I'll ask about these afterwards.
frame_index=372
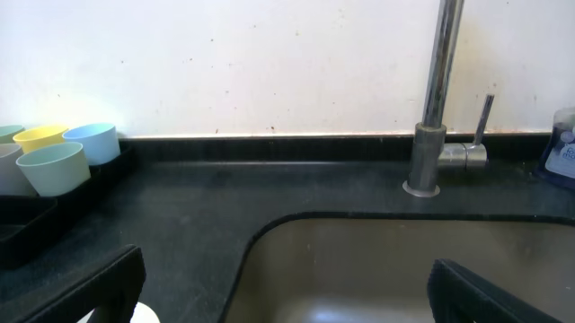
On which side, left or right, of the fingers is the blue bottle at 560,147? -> right
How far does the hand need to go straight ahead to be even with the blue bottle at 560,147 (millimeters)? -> 274 millimetres
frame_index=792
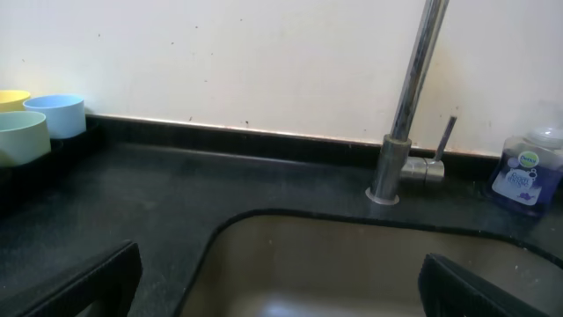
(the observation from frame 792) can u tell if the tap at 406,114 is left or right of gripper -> right
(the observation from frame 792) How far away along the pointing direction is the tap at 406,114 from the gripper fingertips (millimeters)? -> 275 millimetres
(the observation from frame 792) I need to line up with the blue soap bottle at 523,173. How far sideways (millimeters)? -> right 311 millimetres
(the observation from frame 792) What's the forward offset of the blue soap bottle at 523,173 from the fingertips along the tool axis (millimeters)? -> 264 millimetres
